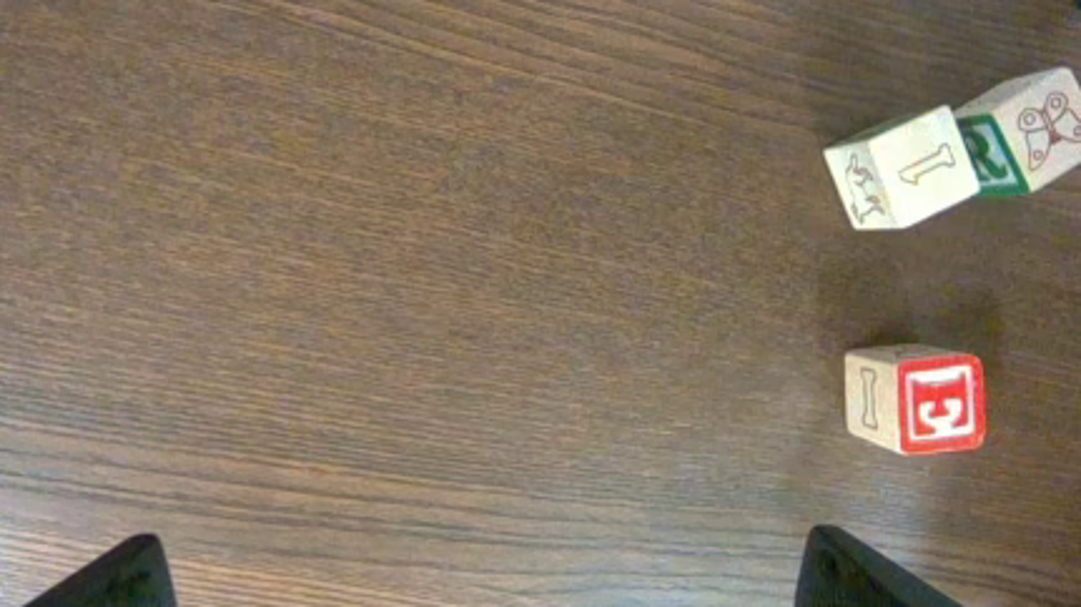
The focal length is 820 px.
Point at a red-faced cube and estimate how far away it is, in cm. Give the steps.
Position in the image: (916, 385)
Edge pixels: (915, 347), (915, 452)
Apparent span = 452 - 347 = 105 px
True span ~ 3.4 cm
Distance = focal length * true span / apparent span = 820 * 3.4 / 105 = 26.6 cm
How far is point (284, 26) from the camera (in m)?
0.26
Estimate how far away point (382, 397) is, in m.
0.27
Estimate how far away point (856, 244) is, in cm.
28.6
